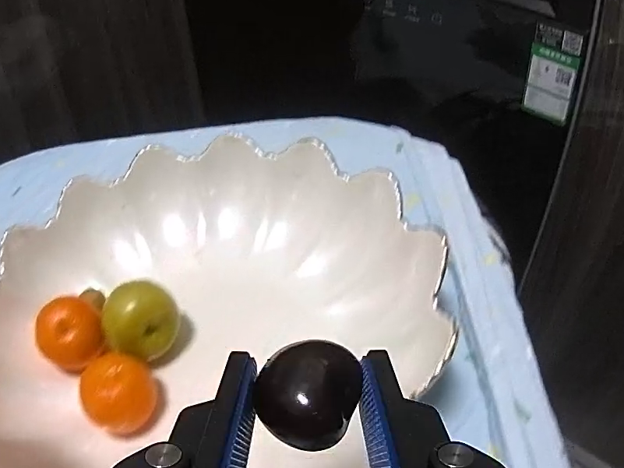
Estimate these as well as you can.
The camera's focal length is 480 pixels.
Operator: The dark cherry at pixel (306,396): how wide?
Robot: 2.4 cm
Operator: Find the depth of the white scalloped bowl.
Robot: 32.6 cm
